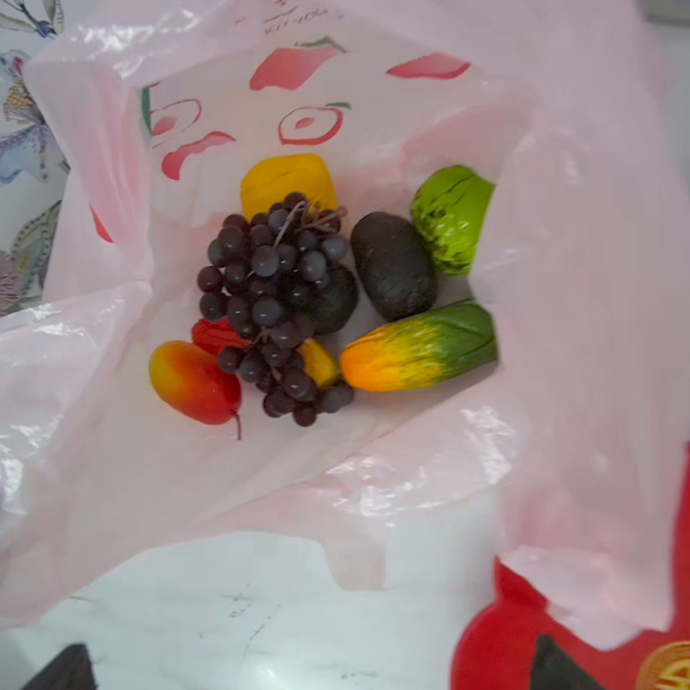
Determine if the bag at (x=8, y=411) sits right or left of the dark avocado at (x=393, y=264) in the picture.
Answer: left
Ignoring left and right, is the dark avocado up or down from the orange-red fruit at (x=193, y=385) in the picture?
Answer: up
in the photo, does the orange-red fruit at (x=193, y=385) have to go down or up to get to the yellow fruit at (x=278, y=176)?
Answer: up
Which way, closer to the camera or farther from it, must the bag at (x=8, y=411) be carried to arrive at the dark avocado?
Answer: farther
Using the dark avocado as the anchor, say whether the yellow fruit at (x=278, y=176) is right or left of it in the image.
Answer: left
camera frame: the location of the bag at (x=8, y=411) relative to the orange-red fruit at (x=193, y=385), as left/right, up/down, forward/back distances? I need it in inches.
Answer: 0.6 inches to the left, 0.3 inches down and 7.7 inches back
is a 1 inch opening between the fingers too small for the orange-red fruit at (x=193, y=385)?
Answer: yes
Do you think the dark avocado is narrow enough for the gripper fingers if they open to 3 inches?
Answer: yes
